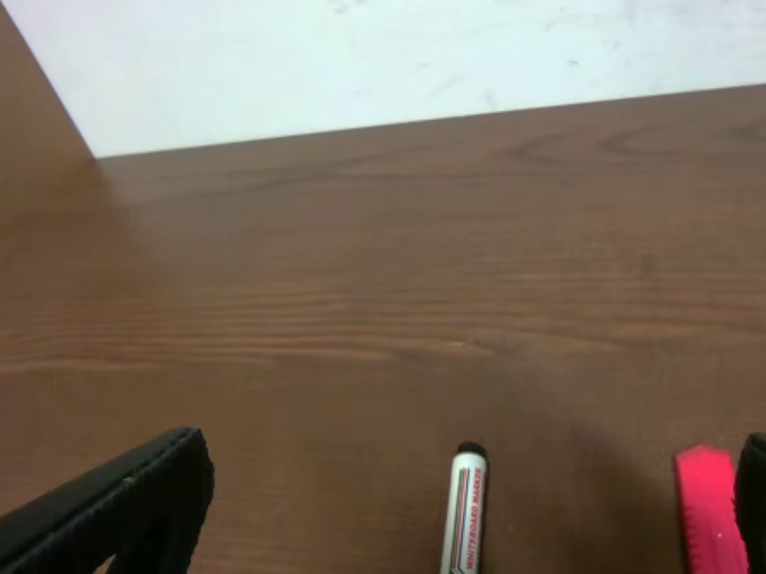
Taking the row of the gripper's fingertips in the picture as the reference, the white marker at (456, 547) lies below it.
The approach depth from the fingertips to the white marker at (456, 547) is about 3 inches.
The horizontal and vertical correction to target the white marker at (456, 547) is 0 inches left and 5 inches down.
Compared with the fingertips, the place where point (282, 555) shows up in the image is lower.
